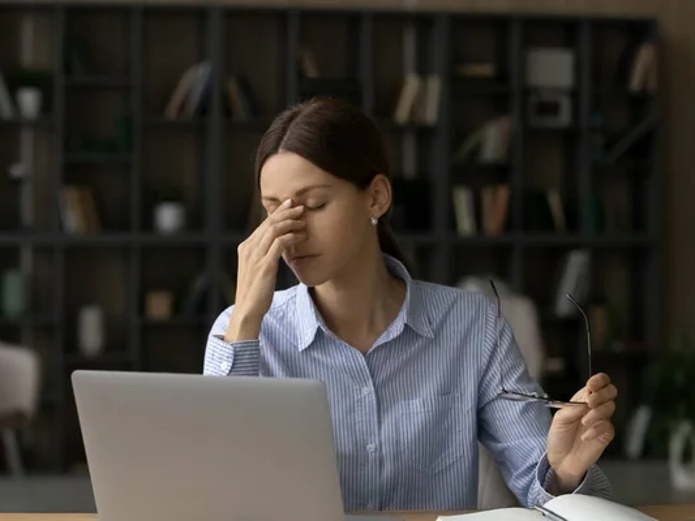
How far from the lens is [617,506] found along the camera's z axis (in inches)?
121

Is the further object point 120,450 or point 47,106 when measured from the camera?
point 47,106

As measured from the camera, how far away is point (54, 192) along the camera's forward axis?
36.4ft

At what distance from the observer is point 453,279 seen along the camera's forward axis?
11495 mm

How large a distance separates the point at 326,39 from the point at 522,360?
755 centimetres

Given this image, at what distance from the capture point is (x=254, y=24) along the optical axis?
449 inches

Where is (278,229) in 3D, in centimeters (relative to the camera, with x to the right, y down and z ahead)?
(-11, -5, 379)

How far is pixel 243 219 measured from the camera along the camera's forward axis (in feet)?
37.3

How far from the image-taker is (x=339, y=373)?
3.96 meters

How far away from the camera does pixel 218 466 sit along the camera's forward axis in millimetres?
2845

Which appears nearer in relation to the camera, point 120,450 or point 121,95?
point 120,450

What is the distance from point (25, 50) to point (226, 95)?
3.18ft

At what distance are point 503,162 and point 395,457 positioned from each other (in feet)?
24.9

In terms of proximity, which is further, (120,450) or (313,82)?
(313,82)

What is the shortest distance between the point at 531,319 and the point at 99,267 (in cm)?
343

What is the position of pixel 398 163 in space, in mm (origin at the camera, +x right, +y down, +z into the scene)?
(251, -480, 11674)

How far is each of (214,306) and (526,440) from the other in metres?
7.21

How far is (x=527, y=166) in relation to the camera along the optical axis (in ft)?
39.0

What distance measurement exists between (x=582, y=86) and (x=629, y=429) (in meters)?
1.70

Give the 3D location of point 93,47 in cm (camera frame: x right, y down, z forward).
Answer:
(-120, -101, 1117)

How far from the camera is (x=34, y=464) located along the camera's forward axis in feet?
36.4
